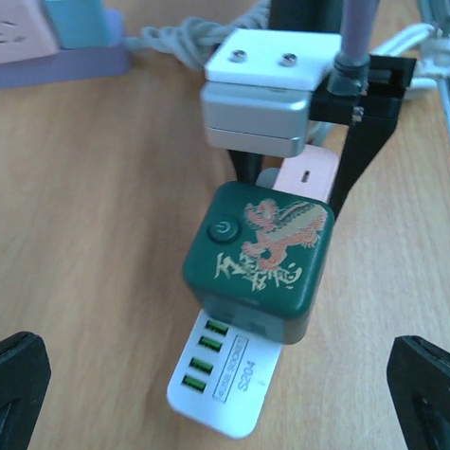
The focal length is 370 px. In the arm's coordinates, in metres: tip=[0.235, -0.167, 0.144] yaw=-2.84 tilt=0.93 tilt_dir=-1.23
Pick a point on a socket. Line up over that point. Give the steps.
Socket: at (218, 386)
Where the gripper would land: (228, 383)
Gap right in the image ≈ -0.006 m
Gap up in the image ≈ -0.001 m
Image right, in the arm's axes = (cos(yaw), sin(yaw)) = (cos(-2.84), sin(-2.84)) = (-0.955, -0.297)
Image up, in the arm's axes = (-sin(yaw), cos(yaw)) = (0.297, -0.955)
Move = gap right × image right + gap up × image up = -0.006 × (-0.955, -0.297) + (-0.001) × (0.297, -0.955) = (0.005, 0.003) m
Goal = tip + move = (0.235, -0.167) + (0.005, 0.003) = (0.240, -0.164) m
Distance to move = √(0.005² + 0.003²) = 0.006 m
Lined up already (within 0.02 m)? 0.006 < 0.02, so yes
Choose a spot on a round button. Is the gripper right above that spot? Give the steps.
Round button: at (223, 229)
Where the gripper would land: (228, 383)
Gap right in the image ≈ -0.001 m
Gap up in the image ≈ 0.056 m
Image right, in the arm's axes = (cos(yaw), sin(yaw)) = (cos(-2.84), sin(-2.84)) = (-0.955, -0.297)
Image up, in the arm's axes = (-sin(yaw), cos(yaw)) = (0.297, -0.955)
Move = gap right × image right + gap up × image up = -0.001 × (-0.955, -0.297) + 0.056 × (0.297, -0.955) = (0.018, -0.053) m
Goal = tip + move = (0.235, -0.167) + (0.018, -0.053) = (0.253, -0.220) m
Distance to move = √(0.018² + (-0.053)²) = 0.056 m
Lined up (within 0.02 m)? 0.056 ≥ 0.02, so no
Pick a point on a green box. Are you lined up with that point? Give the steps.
Green box: at (254, 262)
Where the gripper would land: (228, 383)
Gap right in the image ≈ 0.011 m
Gap up in the image ≈ 0.042 m
Image right, in the arm's axes = (cos(yaw), sin(yaw)) = (cos(-2.84), sin(-2.84)) = (-0.955, -0.297)
Image up, in the arm's axes = (-sin(yaw), cos(yaw)) = (0.297, -0.955)
Move = gap right × image right + gap up × image up = 0.011 × (-0.955, -0.297) + 0.042 × (0.297, -0.955) = (0.002, -0.043) m
Goal = tip + move = (0.235, -0.167) + (0.002, -0.043) = (0.237, -0.210) m
Distance to move = √(0.002² + (-0.043)²) = 0.043 m
Lined up (within 0.02 m)? 0.043 ≥ 0.02, so no
